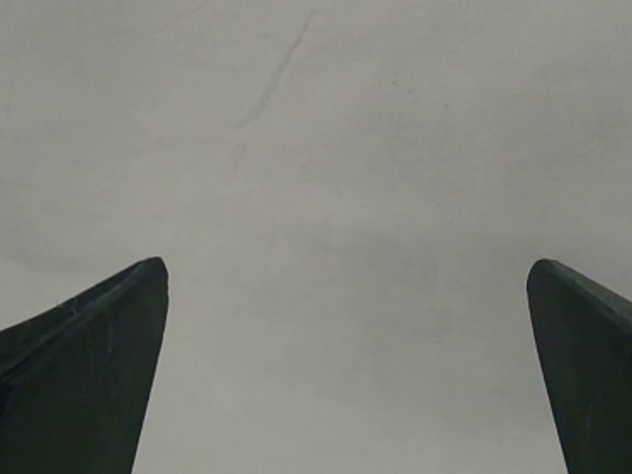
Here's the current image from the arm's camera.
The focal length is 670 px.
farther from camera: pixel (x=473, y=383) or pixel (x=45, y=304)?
The more distant is pixel (x=45, y=304).
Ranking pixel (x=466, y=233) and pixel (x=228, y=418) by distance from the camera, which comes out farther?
Pixel (x=228, y=418), it's more distant.
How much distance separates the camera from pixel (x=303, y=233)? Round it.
It's roughly 28 cm from the lens.
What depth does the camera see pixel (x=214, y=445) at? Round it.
Roughly 32 cm.
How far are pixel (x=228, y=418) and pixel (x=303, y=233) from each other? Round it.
roughly 10 cm
